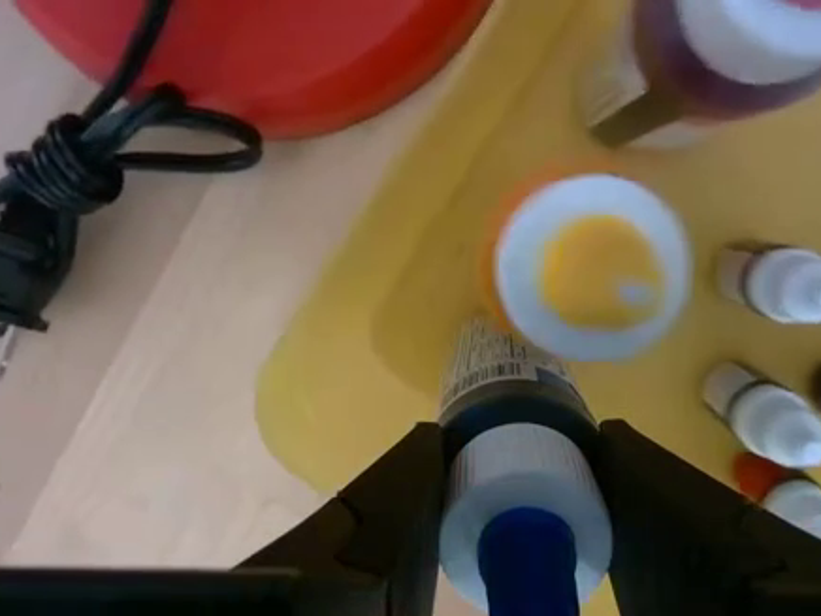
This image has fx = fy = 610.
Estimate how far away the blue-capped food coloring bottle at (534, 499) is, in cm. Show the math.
True size ≈ 2.2 cm
Opposite edges: (445, 499), (603, 499)
Size in pixels = 603 - 445 = 158 px
Depth = focal length · true size / size in pixels = 610 · 2.2 / 158 = 8.5 cm
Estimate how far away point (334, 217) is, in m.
0.182
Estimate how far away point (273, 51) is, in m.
0.145
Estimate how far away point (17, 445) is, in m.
0.200
